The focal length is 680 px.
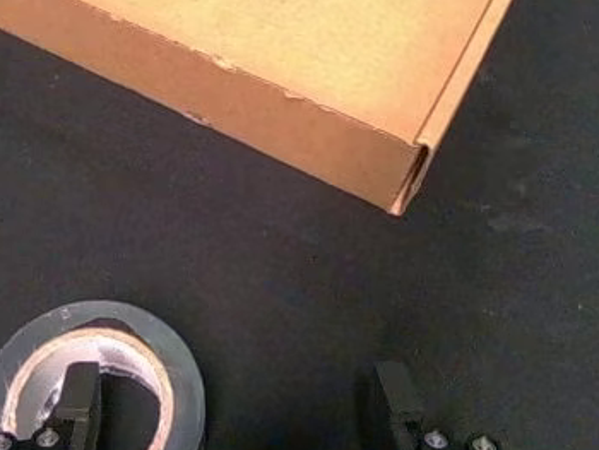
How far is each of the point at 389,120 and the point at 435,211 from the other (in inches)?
1.59

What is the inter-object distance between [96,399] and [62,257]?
60 mm

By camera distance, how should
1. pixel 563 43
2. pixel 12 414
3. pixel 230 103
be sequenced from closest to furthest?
pixel 12 414
pixel 230 103
pixel 563 43

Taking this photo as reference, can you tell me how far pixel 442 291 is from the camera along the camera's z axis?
0.728ft

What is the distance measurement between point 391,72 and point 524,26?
0.07 metres

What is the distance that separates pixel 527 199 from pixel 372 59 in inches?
3.13

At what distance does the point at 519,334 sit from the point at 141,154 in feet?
0.45

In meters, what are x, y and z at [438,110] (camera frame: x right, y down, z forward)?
(0.042, -0.036, 0.212)

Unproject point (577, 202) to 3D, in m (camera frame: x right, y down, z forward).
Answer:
(0.095, -0.008, 0.245)

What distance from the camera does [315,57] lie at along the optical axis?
26.6cm

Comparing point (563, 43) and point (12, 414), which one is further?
point (563, 43)

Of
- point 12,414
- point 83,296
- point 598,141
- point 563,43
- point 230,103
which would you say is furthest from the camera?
point 563,43

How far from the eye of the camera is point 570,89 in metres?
0.27

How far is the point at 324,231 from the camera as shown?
0.23m

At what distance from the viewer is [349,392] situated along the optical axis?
202mm

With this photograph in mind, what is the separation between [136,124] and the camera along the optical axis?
0.24 metres

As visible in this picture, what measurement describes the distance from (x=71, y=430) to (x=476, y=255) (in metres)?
0.14

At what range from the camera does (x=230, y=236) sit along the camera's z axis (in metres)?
0.22

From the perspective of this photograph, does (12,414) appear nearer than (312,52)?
Yes

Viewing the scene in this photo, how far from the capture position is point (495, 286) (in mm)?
225

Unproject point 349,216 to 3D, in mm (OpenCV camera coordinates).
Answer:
(16, -3, 232)

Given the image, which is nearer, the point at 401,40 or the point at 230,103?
the point at 230,103

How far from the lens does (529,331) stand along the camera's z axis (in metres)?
0.22
